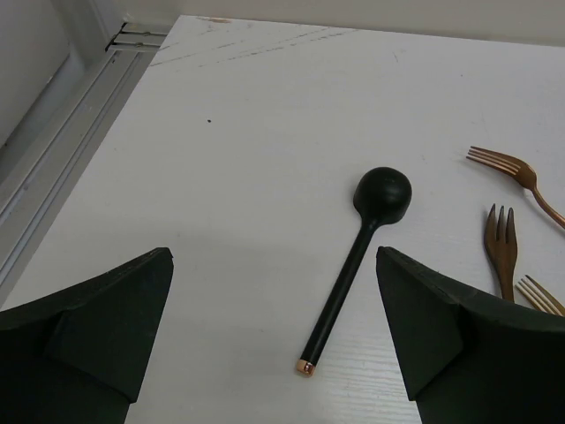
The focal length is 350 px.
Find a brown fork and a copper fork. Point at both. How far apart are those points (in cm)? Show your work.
Brown fork: at (500, 245), depth ~ 26.7 cm
Copper fork: at (510, 165), depth ~ 30.8 cm
Difference in the image plane ~ 7.7 cm
Depth difference = 30.8 - 26.7 = 4.1 cm
Straight-line distance = sqrt(difference in the image plane**2 + depth difference**2) = sqrt(7.7**2 + 4.1**2) = 8.7 cm
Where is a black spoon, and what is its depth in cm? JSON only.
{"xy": [383, 193], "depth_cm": 26.9}
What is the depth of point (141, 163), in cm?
31.0
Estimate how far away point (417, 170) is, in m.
0.32
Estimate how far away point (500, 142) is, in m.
0.34
